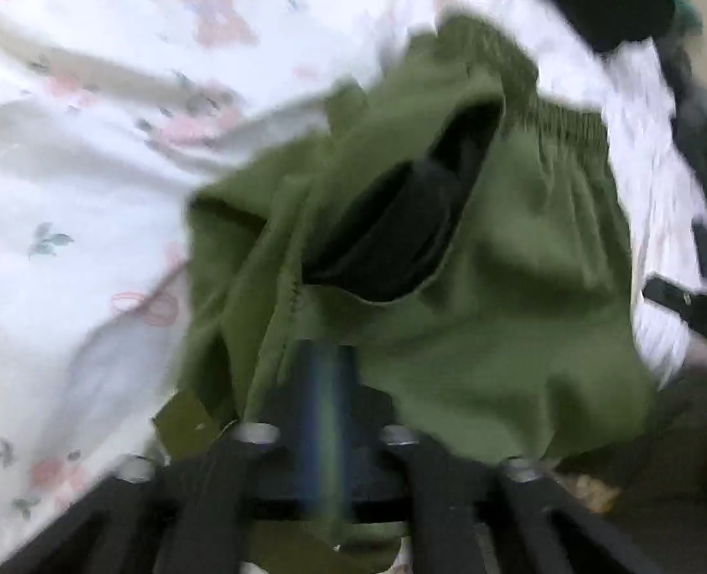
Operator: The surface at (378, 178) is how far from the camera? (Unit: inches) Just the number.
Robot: 5.6
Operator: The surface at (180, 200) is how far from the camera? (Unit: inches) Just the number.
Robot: 7.2
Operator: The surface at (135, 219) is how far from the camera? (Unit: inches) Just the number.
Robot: 6.7
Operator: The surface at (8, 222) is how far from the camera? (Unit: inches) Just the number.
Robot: 5.3
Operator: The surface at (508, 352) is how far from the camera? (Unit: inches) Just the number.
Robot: 7.0
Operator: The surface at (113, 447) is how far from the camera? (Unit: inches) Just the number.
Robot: 6.0
